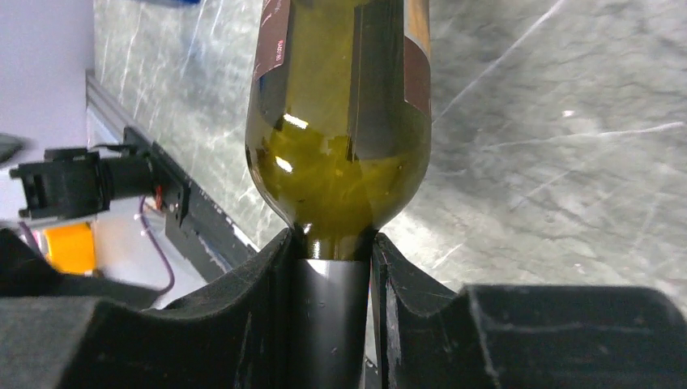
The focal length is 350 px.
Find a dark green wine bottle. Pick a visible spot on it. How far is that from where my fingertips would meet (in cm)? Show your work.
Where the fingertips would meet: at (336, 237), depth ≈ 14.9 cm
Dark green wine bottle: at (339, 134), depth ≈ 11.2 cm
Forward = object depth - fingertip depth = 11.2 - 14.9 = -3.7 cm
Right of the fingertips ≈ 0.3 cm
Down from the fingertips ≈ -3.7 cm
Total distance = √(forward² + right² + down²) = √((-3.7)² + 0.3² + (-3.7)²) = 5.2 cm
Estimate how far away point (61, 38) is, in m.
0.590
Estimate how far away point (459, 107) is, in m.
0.226
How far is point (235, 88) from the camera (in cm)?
37.4
